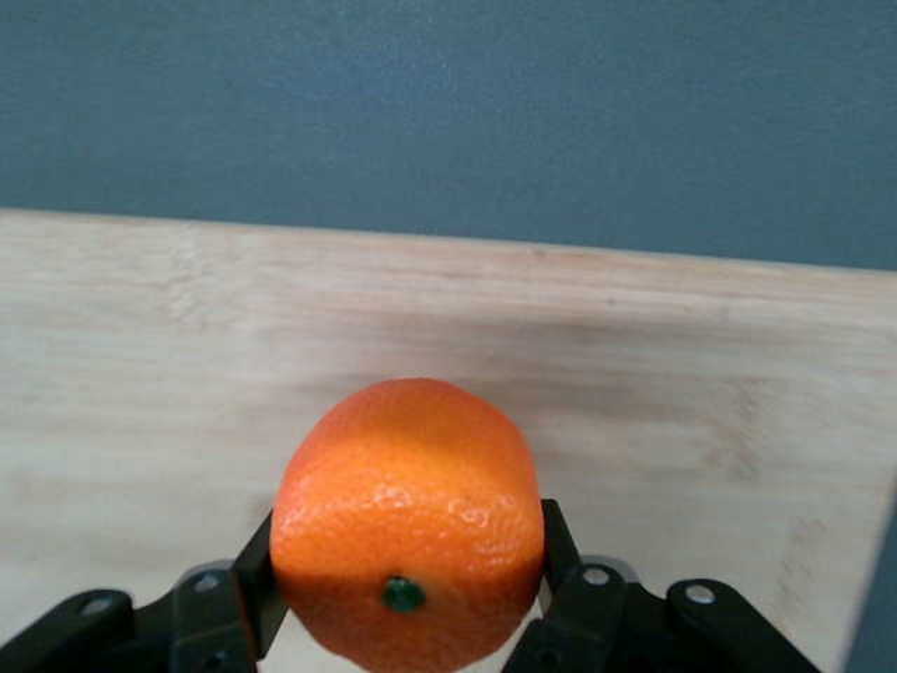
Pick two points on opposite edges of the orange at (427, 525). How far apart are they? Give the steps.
Real size: about 5.9 cm
Endpoints: (272, 525), (541, 525)
Apparent size = 541 - 272 = 269 px
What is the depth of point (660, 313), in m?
0.169
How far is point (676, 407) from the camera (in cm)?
17.6
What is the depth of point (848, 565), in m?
0.190
